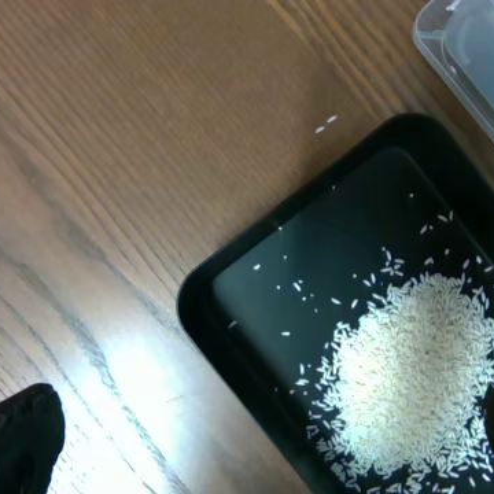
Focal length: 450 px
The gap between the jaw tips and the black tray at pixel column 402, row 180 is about 227 mm.
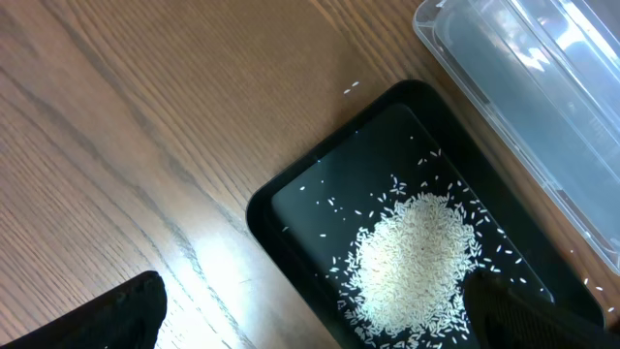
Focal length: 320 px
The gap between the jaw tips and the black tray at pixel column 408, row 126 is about 227 mm.
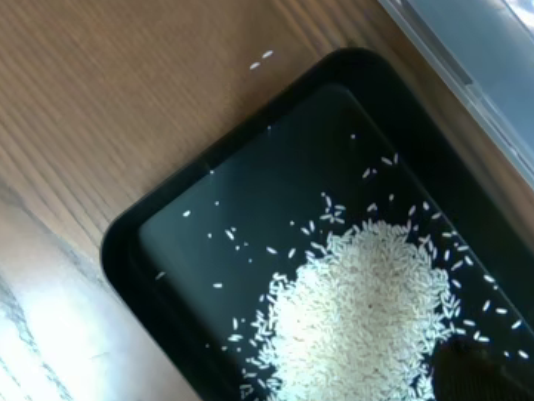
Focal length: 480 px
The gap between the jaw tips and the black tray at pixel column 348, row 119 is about 228 mm.
